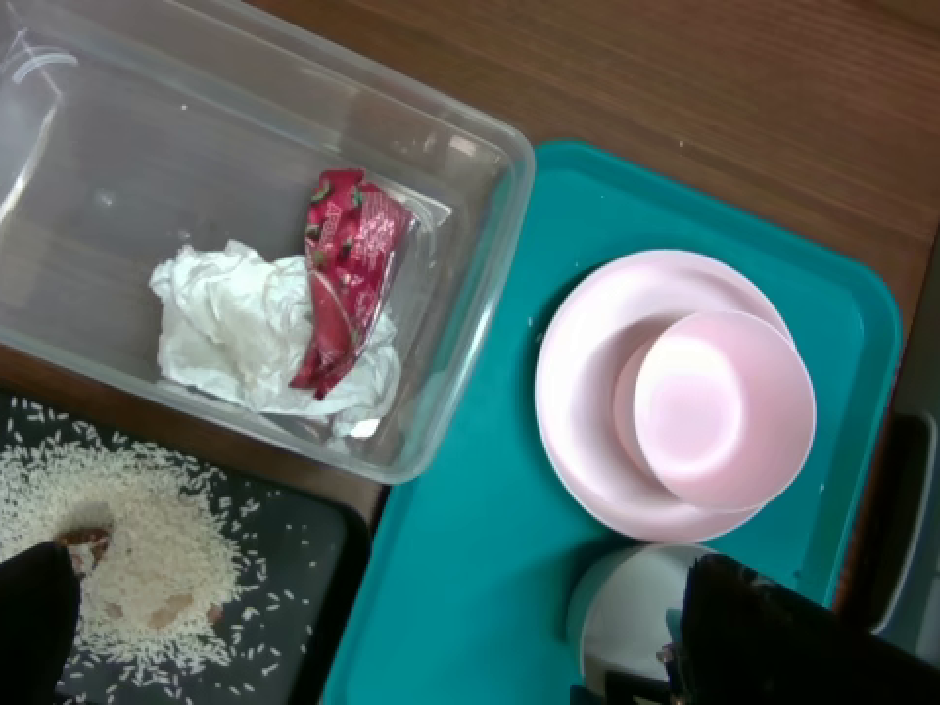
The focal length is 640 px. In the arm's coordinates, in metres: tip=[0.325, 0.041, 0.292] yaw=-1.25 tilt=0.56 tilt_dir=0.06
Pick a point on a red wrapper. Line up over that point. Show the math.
Red wrapper: pixel (357, 218)
Spot straight below the gripper: (307, 459)
Gap right in the image ≈ 0.027 m
Gap up in the image ≈ 0.132 m
Image right, in the arm's axes = (cos(yaw), sin(yaw)) = (cos(-1.25), sin(-1.25)) = (0.315, -0.949)
Image up, in the arm's axes = (-sin(yaw), cos(yaw)) = (0.949, 0.315)
Move = gap right × image right + gap up × image up = 0.027 × (0.315, -0.949) + 0.132 × (0.949, 0.315) = (0.134, 0.016) m
Target = tip + move = (0.325, 0.041) + (0.134, 0.016) = (0.459, 0.057) m
Distance to move = √(0.134² + 0.016²) = 0.135 m
Lined up already (within 0.02 m)? 0.135 ≥ 0.02, so no
